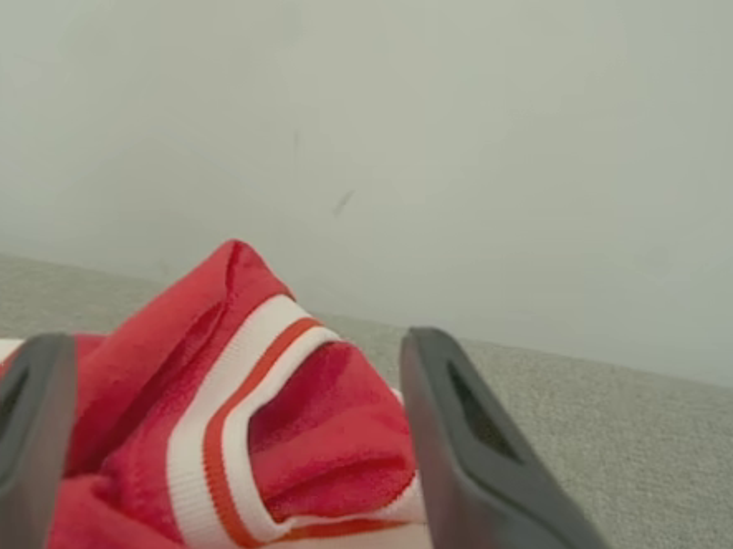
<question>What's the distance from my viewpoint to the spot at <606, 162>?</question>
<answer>45.8 cm.</answer>
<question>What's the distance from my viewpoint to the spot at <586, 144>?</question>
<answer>45.6 cm.</answer>
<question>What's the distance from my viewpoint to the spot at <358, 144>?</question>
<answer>48.0 cm.</answer>
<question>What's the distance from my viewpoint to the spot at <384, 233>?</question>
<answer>49.6 cm.</answer>
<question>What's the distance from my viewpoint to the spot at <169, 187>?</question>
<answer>51.2 cm.</answer>
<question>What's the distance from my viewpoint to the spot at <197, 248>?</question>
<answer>52.3 cm.</answer>
